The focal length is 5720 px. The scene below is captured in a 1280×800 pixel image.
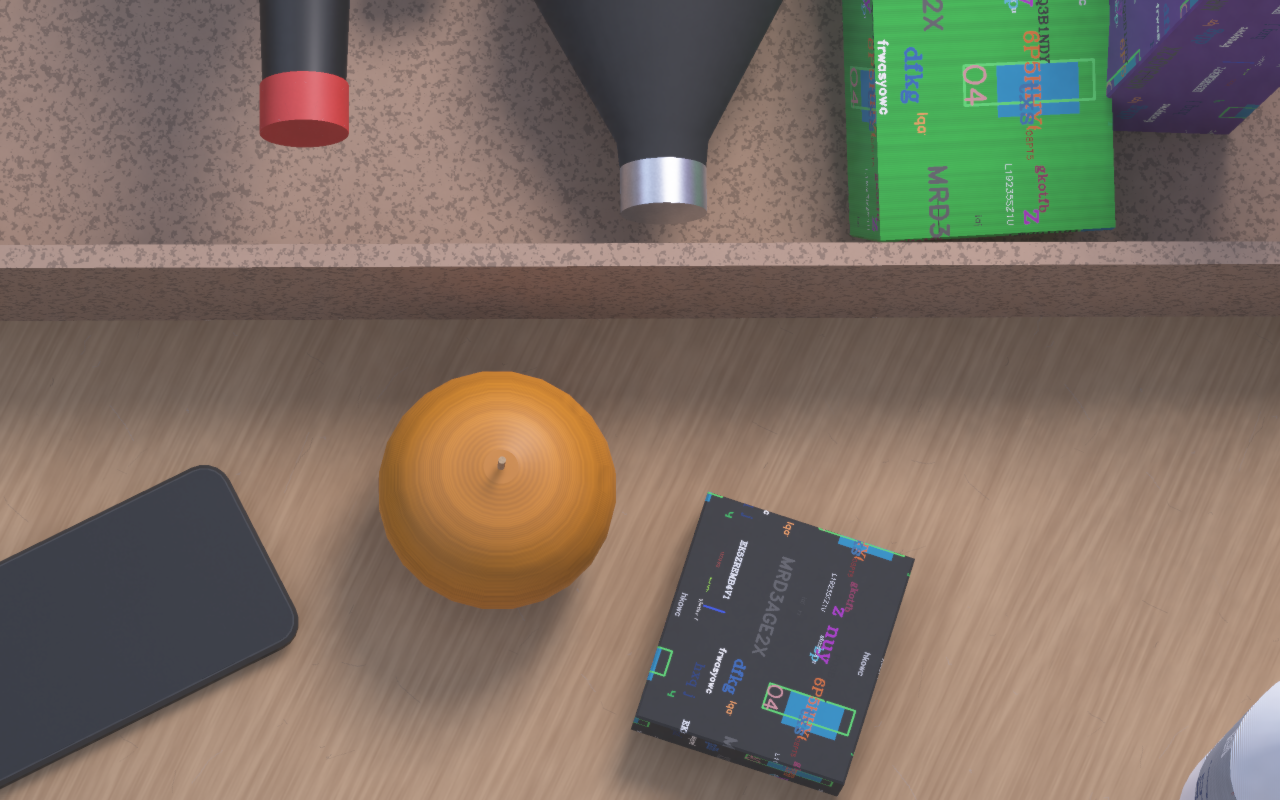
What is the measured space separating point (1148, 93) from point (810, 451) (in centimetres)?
17.2

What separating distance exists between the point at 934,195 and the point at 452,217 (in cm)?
17.3

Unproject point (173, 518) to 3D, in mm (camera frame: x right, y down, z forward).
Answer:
(-162, 41, 1981)

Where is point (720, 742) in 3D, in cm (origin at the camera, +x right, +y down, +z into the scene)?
(2.8, 11.7, 195.5)

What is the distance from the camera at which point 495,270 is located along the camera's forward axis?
1944 millimetres

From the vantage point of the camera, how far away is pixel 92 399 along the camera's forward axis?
1997 millimetres

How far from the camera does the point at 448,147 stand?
2022 millimetres

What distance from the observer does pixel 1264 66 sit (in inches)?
76.96

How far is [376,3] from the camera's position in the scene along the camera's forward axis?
203.2cm

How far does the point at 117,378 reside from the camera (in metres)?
2.00

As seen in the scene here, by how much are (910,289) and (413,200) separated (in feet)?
0.59

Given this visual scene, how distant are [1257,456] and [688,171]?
0.754ft

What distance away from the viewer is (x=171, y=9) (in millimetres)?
2027

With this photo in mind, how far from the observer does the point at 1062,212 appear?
1.99 metres

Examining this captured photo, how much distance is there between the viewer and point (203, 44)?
2.02 m

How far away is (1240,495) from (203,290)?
14.63 inches

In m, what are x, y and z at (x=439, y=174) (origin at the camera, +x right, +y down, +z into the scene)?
(-0.071, -0.080, 2.019)

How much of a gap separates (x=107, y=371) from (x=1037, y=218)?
0.33 metres
